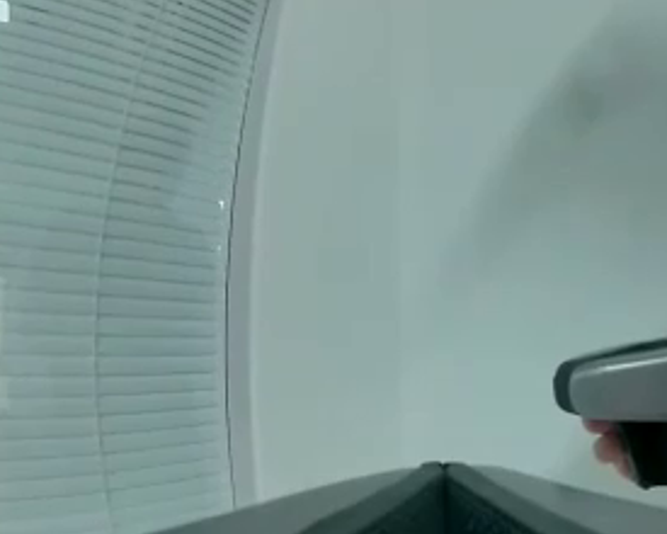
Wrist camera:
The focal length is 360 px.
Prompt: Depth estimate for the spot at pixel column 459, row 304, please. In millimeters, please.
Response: About 548 mm from the camera.

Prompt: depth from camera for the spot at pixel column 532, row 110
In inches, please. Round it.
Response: Its depth is about 18 in.

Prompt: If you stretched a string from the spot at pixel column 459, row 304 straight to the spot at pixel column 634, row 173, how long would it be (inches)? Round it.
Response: They're about 13 in apart.

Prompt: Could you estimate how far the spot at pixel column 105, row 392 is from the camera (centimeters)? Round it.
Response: 39 cm, roughly.

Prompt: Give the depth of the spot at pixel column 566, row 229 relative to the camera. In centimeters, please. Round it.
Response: 41 cm, roughly.

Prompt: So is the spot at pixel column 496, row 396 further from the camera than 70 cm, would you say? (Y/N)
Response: N

